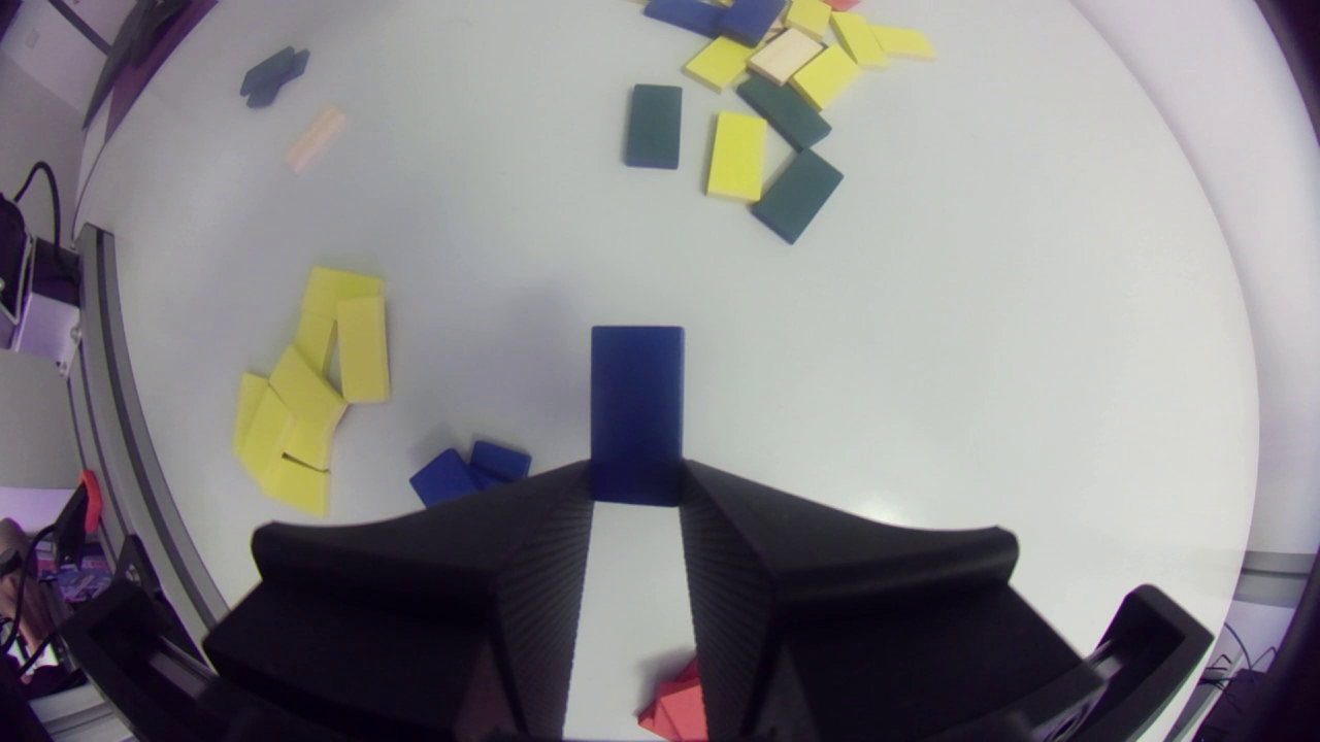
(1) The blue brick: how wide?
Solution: 2.4 cm
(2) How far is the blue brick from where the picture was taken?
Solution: 12.2 cm
